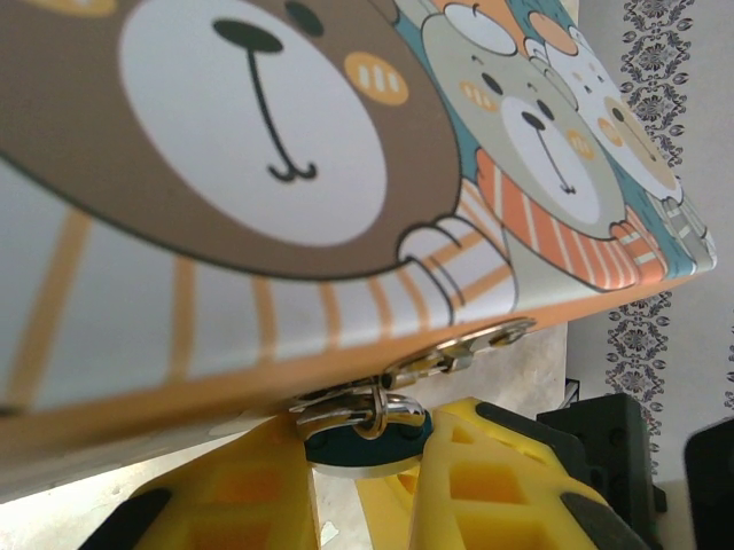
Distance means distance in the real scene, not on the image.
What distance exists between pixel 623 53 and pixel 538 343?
385 millimetres

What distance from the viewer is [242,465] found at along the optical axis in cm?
7.2

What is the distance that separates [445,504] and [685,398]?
26.32 inches

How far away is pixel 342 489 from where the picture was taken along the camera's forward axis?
25.1 cm

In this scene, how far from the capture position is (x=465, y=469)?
0.072m

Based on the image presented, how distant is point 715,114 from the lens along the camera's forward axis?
51.6cm

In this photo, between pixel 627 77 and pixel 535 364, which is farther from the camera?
pixel 627 77

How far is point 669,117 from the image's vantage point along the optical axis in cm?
54.3

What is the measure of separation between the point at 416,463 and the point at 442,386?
0.882 feet

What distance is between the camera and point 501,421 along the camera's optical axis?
0.145 metres

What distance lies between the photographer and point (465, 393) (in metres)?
0.364

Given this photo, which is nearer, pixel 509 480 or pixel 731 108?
pixel 509 480

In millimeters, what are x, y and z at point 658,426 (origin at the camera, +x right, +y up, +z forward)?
(402, -199, 599)

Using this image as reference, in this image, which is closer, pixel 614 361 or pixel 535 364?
pixel 535 364

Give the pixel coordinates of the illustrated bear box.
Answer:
[288,150]

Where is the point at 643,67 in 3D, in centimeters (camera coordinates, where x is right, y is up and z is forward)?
(35.1, 26.1, 55.0)

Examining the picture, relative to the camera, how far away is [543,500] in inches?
2.43

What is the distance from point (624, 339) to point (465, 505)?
65.1cm

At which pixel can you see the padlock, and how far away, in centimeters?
(369, 445), 8.1 centimeters
